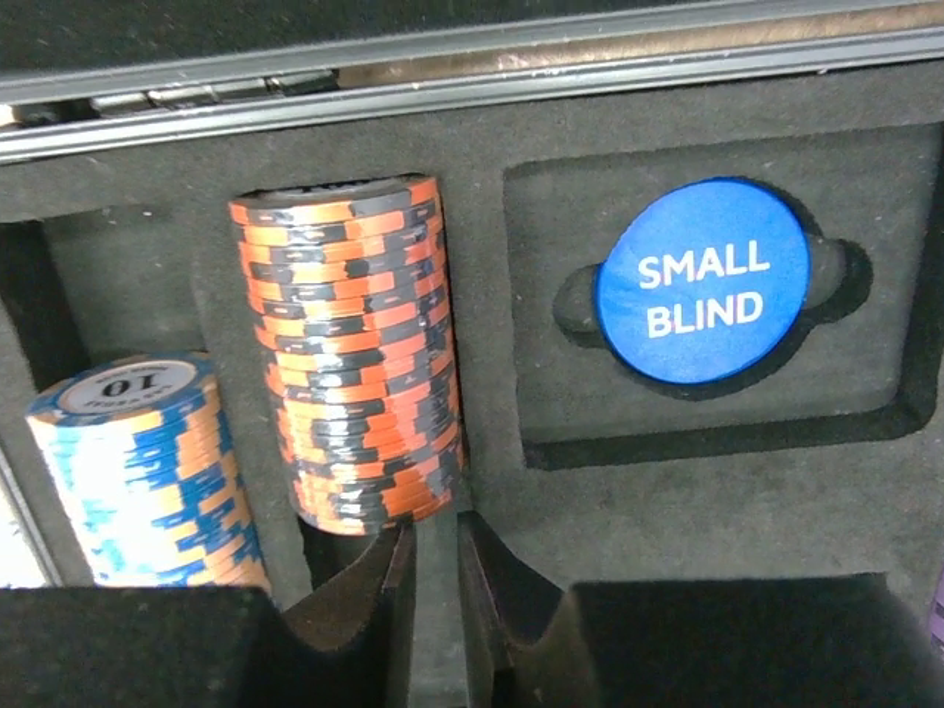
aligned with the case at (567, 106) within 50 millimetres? no
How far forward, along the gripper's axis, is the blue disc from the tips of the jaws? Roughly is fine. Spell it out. thirty-five millimetres
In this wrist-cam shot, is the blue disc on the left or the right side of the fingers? right
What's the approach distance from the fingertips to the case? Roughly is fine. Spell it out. thirty-two millimetres
